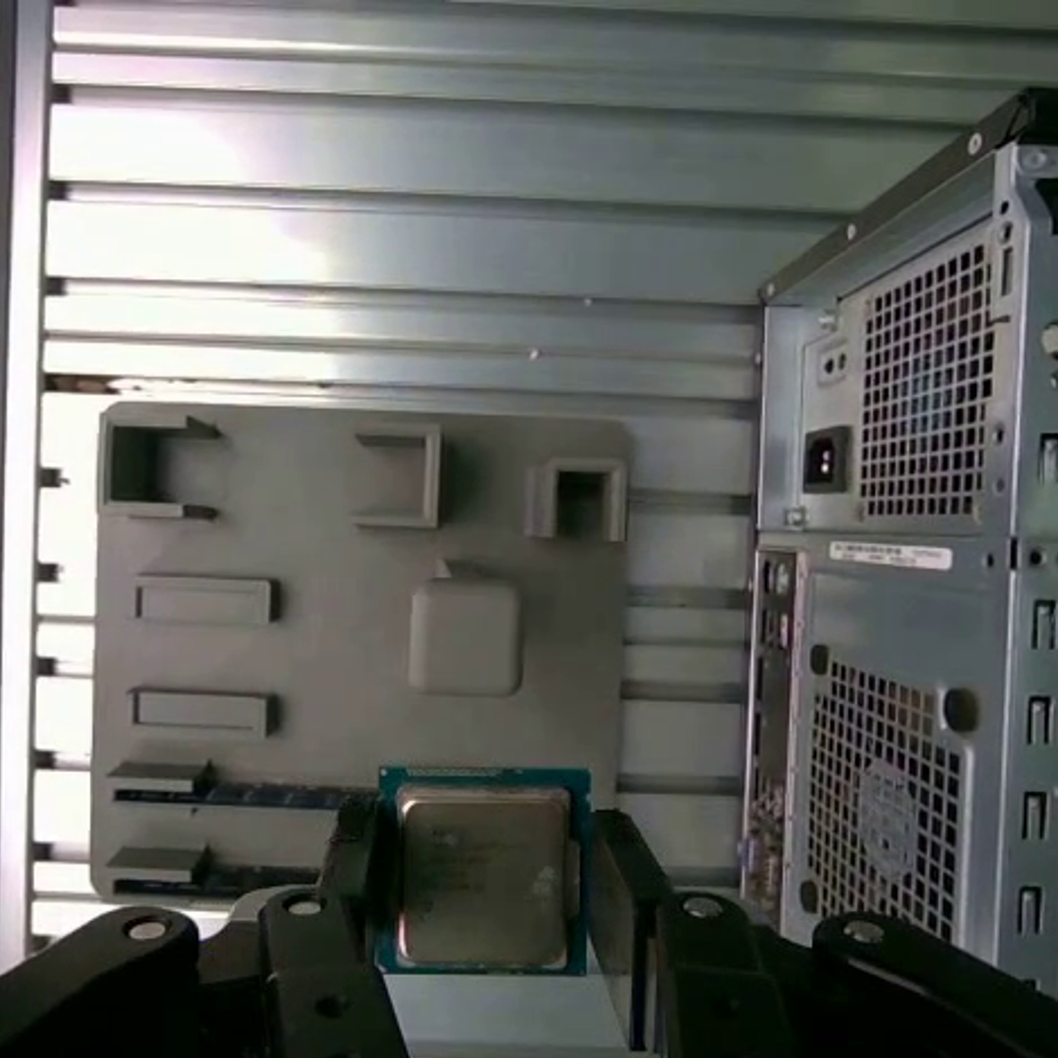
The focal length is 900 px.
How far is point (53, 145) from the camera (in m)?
0.368
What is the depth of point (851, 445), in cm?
31.2
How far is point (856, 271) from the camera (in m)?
0.302
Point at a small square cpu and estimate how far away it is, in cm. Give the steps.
Pixel: (488, 901)
Opposite edges: (481, 970), (486, 772)
Size in the image = sqrt((486 - 481)**2 + (970 - 772)**2) = 198 px
Actual size ~ 3.5 cm
Distance = focal length * actual size / size in the image = 900 * 3.5 / 198 = 15.9 cm
